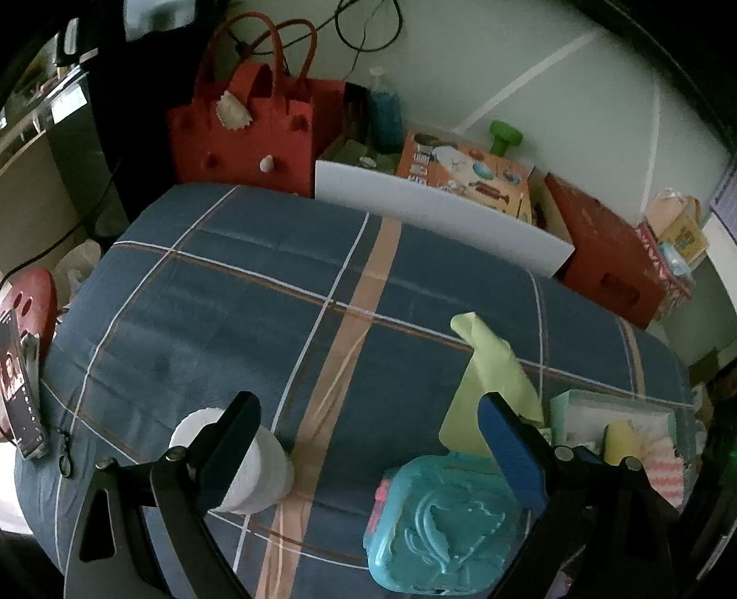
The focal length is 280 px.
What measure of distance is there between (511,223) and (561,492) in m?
0.380

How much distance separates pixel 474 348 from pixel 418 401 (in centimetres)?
7.7

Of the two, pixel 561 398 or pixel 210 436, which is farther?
pixel 561 398

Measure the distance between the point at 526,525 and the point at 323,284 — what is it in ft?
1.016

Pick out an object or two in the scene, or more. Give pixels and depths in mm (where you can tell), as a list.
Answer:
- red box (604,258): 384 mm
- white board (442,217): 371 mm
- teal toy case (442,521): 111 mm
- phone (19,406)
- lime cloth (488,383): 240 mm
- white cup (258,470): 106 mm

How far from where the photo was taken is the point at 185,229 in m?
0.293

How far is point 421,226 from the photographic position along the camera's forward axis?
1.268ft

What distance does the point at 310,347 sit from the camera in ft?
0.797

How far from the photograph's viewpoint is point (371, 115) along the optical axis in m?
0.481

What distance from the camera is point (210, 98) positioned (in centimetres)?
29.6

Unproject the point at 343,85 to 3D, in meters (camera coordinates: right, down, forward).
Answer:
(-0.037, -0.367, 0.339)

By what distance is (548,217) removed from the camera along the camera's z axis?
17.39 inches

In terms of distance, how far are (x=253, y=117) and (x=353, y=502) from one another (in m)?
0.486

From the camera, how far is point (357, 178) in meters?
0.362

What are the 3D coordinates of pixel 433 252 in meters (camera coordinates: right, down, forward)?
(0.082, -0.079, 0.333)

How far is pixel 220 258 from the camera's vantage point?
0.907 feet

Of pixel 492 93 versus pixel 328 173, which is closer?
pixel 328 173
